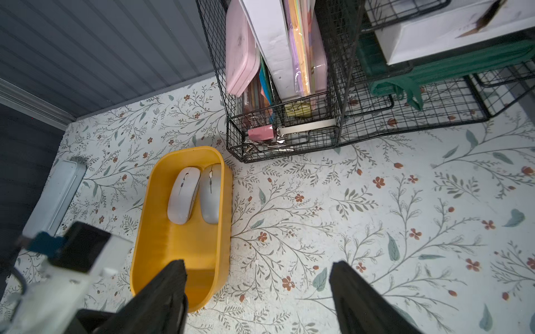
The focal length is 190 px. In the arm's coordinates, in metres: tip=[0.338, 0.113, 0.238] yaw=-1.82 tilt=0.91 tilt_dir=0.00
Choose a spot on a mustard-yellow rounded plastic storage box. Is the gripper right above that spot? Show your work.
Mustard-yellow rounded plastic storage box: at (196, 241)
Going straight down, the gripper lands at: (304, 256)
Offset right in the image ~ -0.207 m
Offset up in the image ~ 0.020 m
Image right, in the arm's axes = (cos(yaw), sin(yaw)) = (cos(-1.82), sin(-1.82)) = (-0.247, -0.969)
Image up, in the arm's axes = (-sin(yaw), cos(yaw)) = (0.969, -0.247)
Move = offset right * image right + offset up * image up = -0.207 * (-0.247, -0.969) + 0.020 * (0.969, -0.247) = (0.071, 0.196) m
New position = tip + move = (0.338, 0.113) + (0.071, 0.196) = (0.409, 0.309) m
Distance to move = sqrt(0.071**2 + 0.196**2) = 0.208 m
Lined up (within 0.02 m)? 0.208 >= 0.02, so no
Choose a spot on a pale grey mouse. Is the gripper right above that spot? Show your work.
Pale grey mouse: at (210, 176)
Going straight down, the gripper lands at: (304, 256)
Offset right in the image ~ -0.169 m
Offset up in the image ~ 0.132 m
Image right, in the arm's axes = (cos(yaw), sin(yaw)) = (cos(-1.82), sin(-1.82)) = (-0.247, -0.969)
Image up, in the arm's axes = (-sin(yaw), cos(yaw)) = (0.969, -0.247)
Move = offset right * image right + offset up * image up = -0.169 * (-0.247, -0.969) + 0.132 * (0.969, -0.247) = (0.170, 0.131) m
New position = tip + move = (0.338, 0.113) + (0.170, 0.131) = (0.508, 0.244) m
Distance to move = sqrt(0.170**2 + 0.131**2) = 0.215 m
Lined up (within 0.02 m)? 0.215 >= 0.02, so no
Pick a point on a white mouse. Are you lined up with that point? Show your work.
White mouse: at (182, 196)
Going straight down, the gripper lands at: (304, 256)
Offset right in the image ~ -0.228 m
Offset up in the image ~ 0.099 m
Image right, in the arm's axes = (cos(yaw), sin(yaw)) = (cos(-1.82), sin(-1.82)) = (-0.247, -0.969)
Image up, in the arm's axes = (-sin(yaw), cos(yaw)) = (0.969, -0.247)
Move = offset right * image right + offset up * image up = -0.228 * (-0.247, -0.969) + 0.099 * (0.969, -0.247) = (0.152, 0.196) m
New position = tip + move = (0.338, 0.113) + (0.152, 0.196) = (0.490, 0.309) m
Distance to move = sqrt(0.152**2 + 0.196**2) = 0.248 m
Lined up (within 0.02 m)? 0.248 >= 0.02, so no
